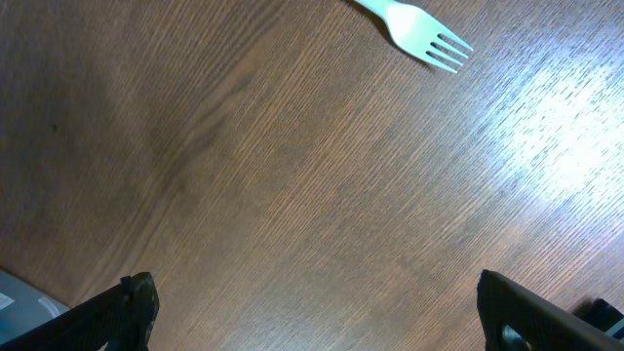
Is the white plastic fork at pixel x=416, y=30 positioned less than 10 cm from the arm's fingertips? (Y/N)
N
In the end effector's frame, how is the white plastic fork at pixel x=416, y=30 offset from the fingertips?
6.9 cm to the right, 7.1 cm up, 15.2 cm forward
